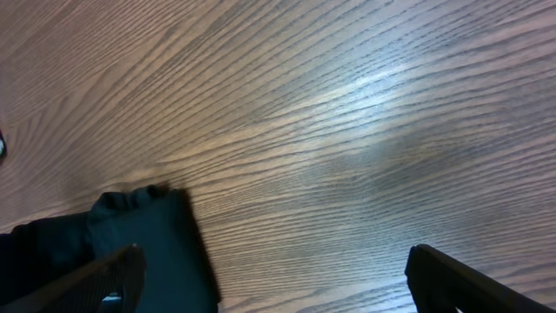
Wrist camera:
- From where this photo was taken, how far away is the spot at (117,264)? A rough figure will do.
- Close to 0.08 m.
- Are the camera and the spot at (225,19) separated by more than 0.11 m?
- Yes
- distance camera the spot at (316,60)
A rough figure will do.
- It's about 0.23 m away.
